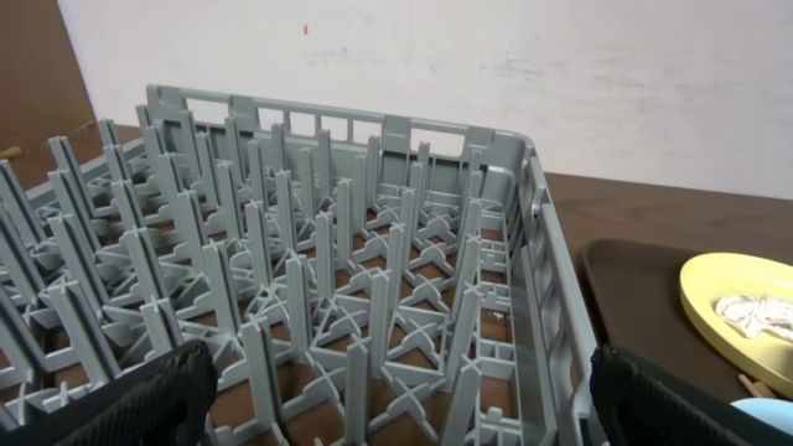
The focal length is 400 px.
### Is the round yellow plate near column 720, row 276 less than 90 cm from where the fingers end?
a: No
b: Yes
b

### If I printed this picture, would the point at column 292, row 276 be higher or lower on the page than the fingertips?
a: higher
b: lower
a

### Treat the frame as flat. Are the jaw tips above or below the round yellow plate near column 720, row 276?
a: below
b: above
a

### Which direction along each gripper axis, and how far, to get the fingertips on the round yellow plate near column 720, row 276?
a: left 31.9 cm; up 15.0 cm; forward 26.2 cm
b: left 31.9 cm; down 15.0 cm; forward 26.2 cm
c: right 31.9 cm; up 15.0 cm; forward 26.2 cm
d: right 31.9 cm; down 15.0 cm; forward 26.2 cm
d

